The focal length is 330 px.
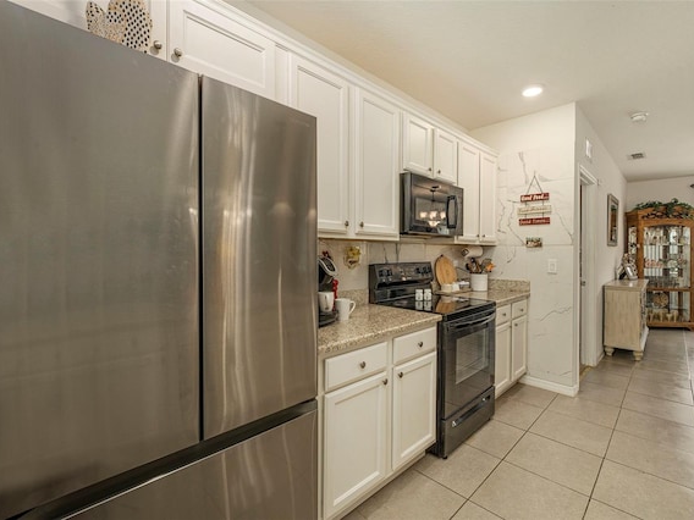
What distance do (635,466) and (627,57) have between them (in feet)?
8.86

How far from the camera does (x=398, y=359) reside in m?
1.77

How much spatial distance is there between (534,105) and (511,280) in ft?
5.46

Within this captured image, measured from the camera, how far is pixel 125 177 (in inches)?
32.9

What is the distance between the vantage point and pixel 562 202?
115 inches

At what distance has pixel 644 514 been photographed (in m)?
1.58

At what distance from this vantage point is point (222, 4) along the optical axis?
141 cm

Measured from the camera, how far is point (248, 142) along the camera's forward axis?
105 cm

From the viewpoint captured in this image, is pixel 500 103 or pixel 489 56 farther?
pixel 500 103

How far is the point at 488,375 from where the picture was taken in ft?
8.01

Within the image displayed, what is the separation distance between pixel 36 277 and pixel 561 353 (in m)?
3.54

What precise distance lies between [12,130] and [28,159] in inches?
2.3

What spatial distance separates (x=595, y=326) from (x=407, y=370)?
126 inches

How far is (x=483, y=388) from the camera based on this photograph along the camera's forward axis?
2396 millimetres

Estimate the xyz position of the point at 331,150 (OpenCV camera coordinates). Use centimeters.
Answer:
(-8, -61, 185)

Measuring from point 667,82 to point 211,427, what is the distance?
12.6 feet

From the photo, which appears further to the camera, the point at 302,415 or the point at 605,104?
the point at 605,104

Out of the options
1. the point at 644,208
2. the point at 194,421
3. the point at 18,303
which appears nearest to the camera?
the point at 18,303

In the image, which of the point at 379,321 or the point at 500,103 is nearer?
the point at 379,321

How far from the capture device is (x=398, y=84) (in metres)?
2.72

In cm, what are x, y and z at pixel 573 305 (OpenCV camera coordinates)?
(206, 42, 290)

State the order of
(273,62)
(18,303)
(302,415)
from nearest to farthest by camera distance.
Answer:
(18,303), (302,415), (273,62)

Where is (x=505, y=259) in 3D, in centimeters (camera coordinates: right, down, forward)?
(164, 0, 334)
